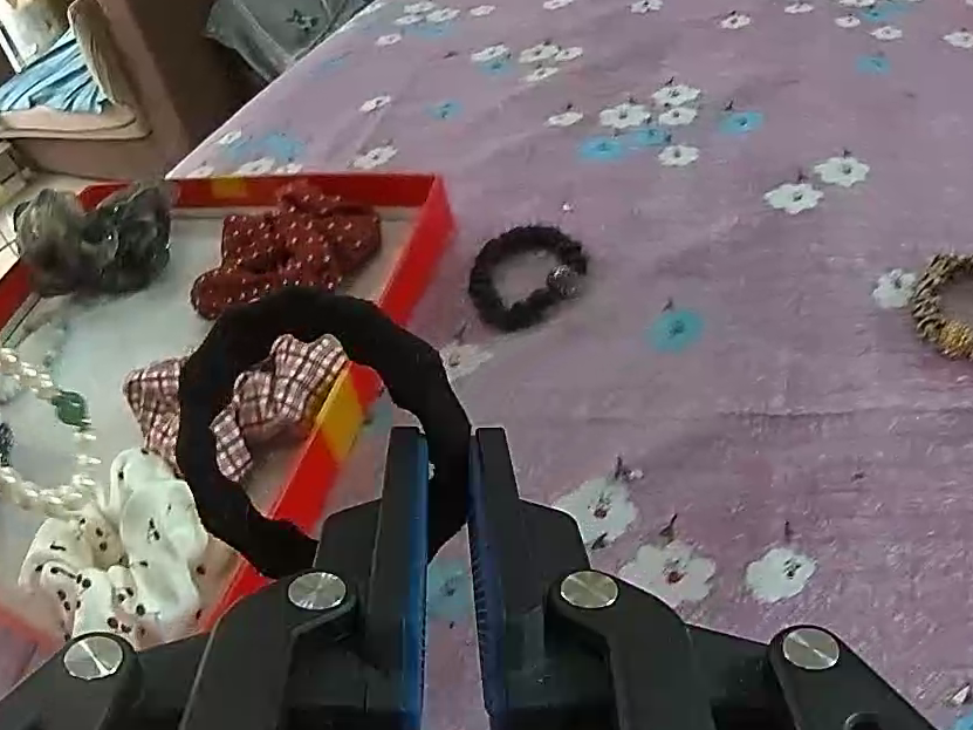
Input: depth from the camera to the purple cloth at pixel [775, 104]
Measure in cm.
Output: Close to 36.3 centimetres.
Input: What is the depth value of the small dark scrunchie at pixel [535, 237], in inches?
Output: It's roughly 12.9 inches from the lens.
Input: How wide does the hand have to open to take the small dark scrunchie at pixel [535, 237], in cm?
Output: About 5.4 centimetres, judging by the image.
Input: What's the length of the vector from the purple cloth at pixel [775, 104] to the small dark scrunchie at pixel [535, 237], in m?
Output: It's about 0.166 metres.
